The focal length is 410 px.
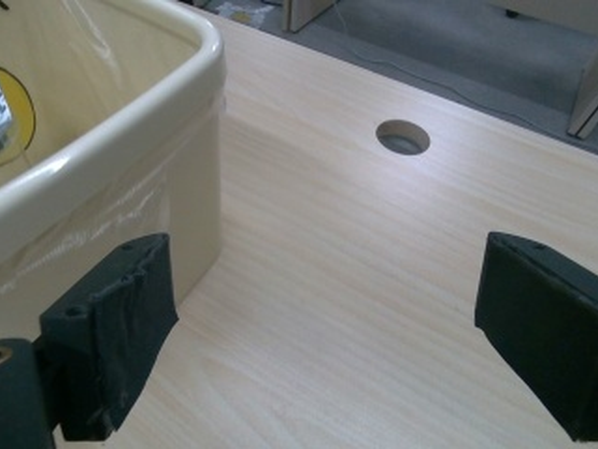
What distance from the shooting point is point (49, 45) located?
0.786 ft

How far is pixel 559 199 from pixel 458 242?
11.0 cm

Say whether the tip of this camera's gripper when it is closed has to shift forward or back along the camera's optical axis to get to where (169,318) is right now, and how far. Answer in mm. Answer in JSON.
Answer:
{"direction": "back", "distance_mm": 25}

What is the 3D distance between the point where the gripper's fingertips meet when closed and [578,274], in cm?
5.9

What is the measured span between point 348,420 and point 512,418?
9.4 centimetres

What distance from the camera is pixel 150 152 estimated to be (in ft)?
0.501

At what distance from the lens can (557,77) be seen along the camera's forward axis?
166.8 cm

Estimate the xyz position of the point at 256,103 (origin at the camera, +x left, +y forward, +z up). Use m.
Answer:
(0.040, 0.385, 0.115)

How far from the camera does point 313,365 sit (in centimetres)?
23.9

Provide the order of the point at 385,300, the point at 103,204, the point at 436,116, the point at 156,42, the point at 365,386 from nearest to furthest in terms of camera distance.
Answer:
the point at 103,204 < the point at 156,42 < the point at 365,386 < the point at 385,300 < the point at 436,116

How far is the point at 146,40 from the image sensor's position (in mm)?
197

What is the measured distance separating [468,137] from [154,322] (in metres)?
0.368

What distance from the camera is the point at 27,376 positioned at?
53 mm

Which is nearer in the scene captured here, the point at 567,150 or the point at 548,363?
the point at 548,363

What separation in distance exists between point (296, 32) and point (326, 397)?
173.5 centimetres

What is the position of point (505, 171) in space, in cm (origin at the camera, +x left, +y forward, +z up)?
(-17.9, 35.7, 4.6)

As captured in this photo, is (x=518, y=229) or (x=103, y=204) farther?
(x=518, y=229)

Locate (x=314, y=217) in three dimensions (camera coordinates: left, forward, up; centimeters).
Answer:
(-1.2, 30.6, 0.5)

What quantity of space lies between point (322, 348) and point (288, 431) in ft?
0.164

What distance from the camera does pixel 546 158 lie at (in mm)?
373

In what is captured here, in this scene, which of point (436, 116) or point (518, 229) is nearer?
point (518, 229)

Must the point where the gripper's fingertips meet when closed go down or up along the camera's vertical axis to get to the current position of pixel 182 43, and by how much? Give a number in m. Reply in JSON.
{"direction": "up", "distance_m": 0.090}

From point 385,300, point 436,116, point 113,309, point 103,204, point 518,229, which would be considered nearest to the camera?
point 113,309

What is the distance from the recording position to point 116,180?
143mm

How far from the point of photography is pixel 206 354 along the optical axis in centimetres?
23.7

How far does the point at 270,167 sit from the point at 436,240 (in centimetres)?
14.2

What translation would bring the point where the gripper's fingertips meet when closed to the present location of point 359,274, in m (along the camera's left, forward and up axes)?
(-0.036, 0.168, -0.027)
